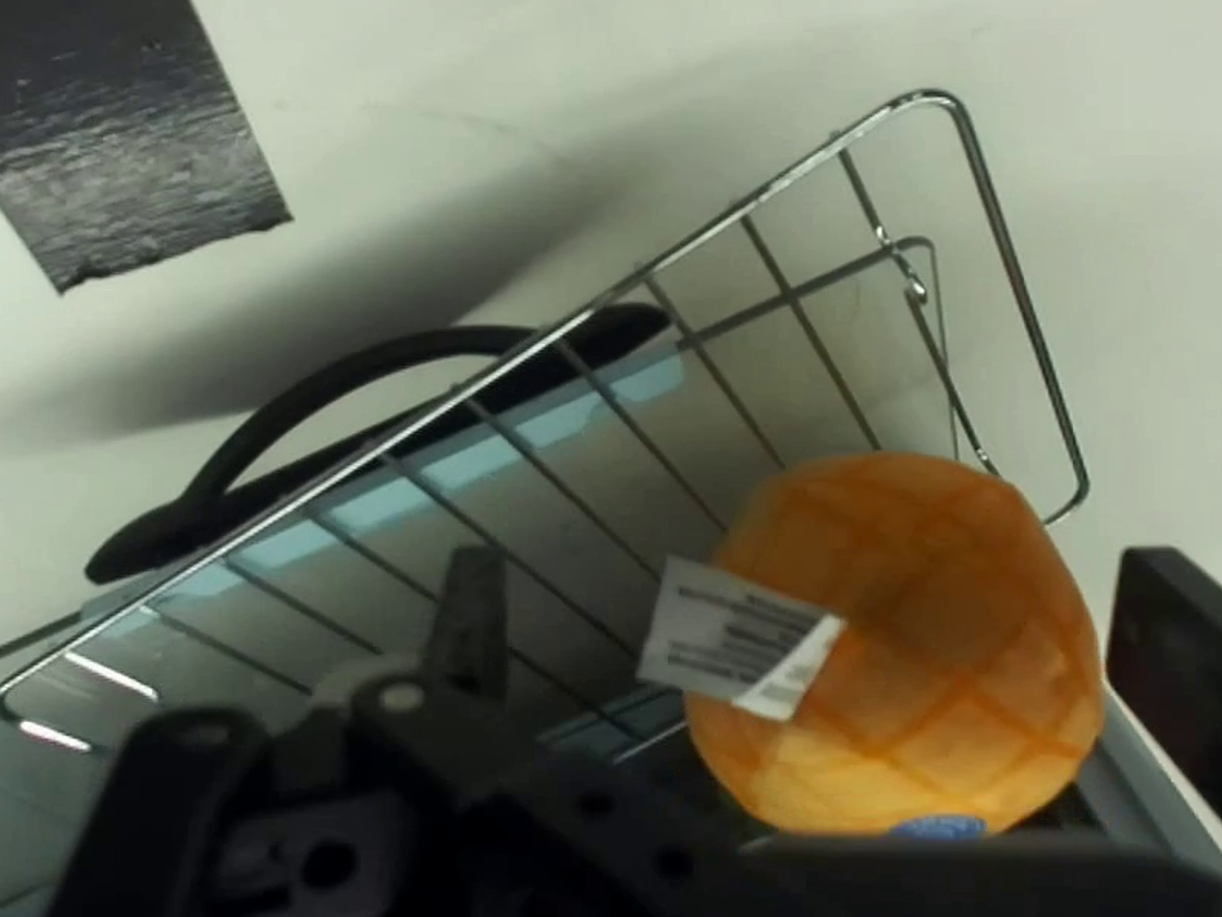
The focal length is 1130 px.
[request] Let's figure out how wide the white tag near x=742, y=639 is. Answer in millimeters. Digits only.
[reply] 20
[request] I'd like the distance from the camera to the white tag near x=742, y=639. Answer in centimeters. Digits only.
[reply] 17.7
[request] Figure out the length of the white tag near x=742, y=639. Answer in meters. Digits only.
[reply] 0.027
